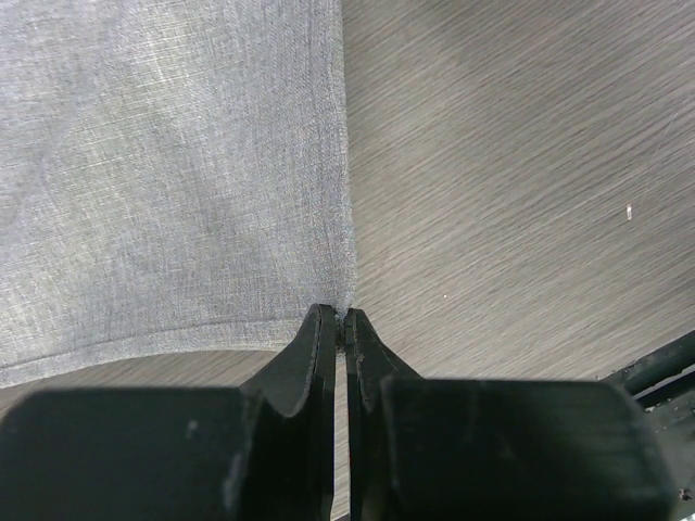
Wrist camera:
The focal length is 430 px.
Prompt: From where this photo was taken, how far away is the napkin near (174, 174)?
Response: I'd say 203 mm.

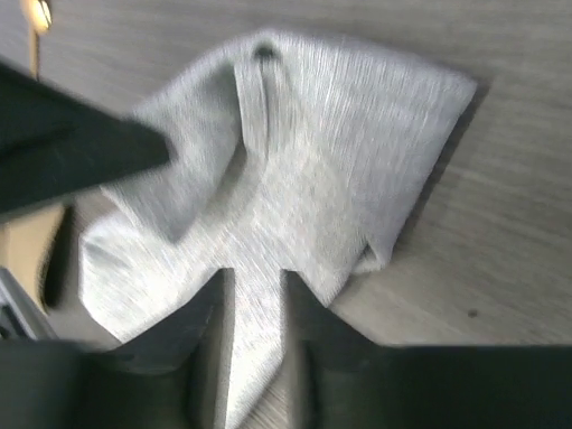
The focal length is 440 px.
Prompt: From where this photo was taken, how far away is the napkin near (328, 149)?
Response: I'd say 168 mm.

